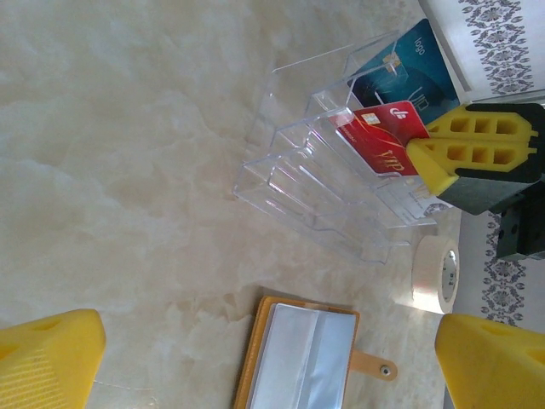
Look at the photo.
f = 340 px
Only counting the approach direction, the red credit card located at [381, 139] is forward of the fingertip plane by 5.9 in.
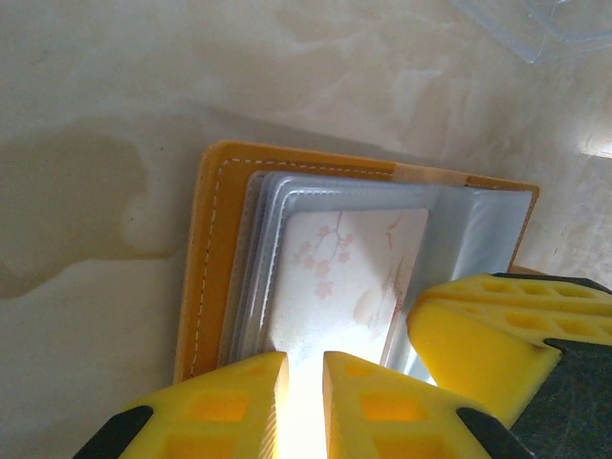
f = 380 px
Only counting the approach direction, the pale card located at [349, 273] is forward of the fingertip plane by 0.7 in.
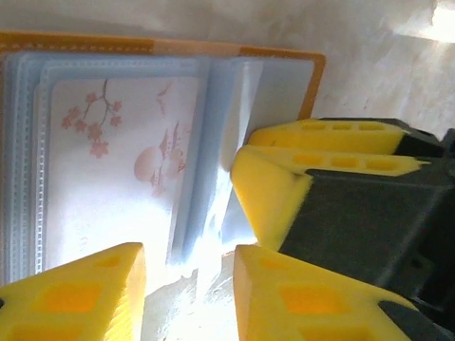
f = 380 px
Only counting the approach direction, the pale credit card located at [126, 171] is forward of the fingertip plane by 1.3 in.
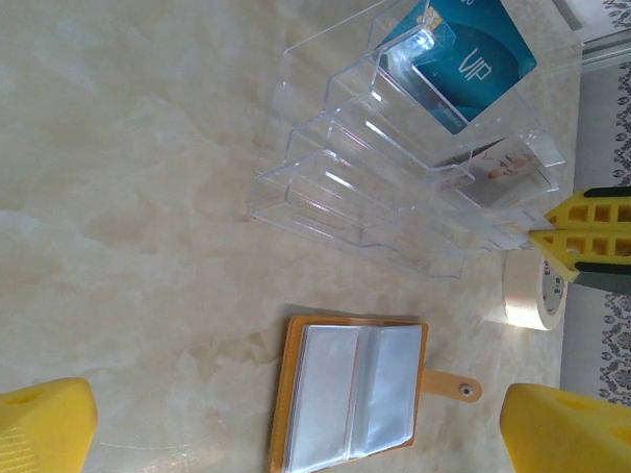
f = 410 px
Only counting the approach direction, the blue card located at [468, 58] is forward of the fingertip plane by 6.2 in.
